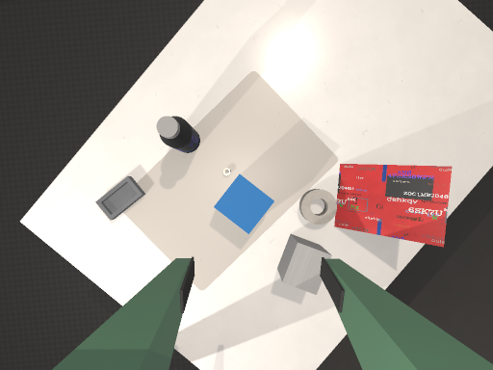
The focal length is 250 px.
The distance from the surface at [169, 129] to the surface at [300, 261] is 29.3 centimeters.
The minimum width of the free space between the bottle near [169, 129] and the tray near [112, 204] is 10.2 centimeters.
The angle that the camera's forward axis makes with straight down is 2°.
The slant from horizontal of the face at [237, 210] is 0°.
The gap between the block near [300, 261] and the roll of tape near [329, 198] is 3.5 centimeters.
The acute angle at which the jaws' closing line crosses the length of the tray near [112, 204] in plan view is 39°.
